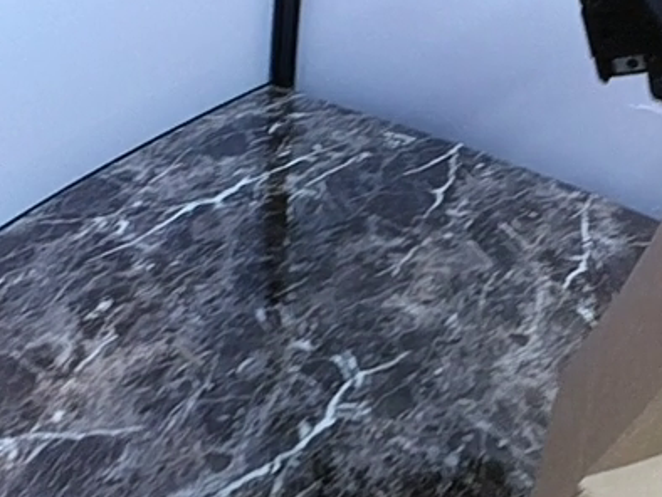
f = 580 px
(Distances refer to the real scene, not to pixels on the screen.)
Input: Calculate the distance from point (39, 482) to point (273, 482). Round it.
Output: 15 centimeters.
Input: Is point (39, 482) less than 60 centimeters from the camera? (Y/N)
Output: Y.
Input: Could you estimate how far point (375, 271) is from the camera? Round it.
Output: 49 centimeters.
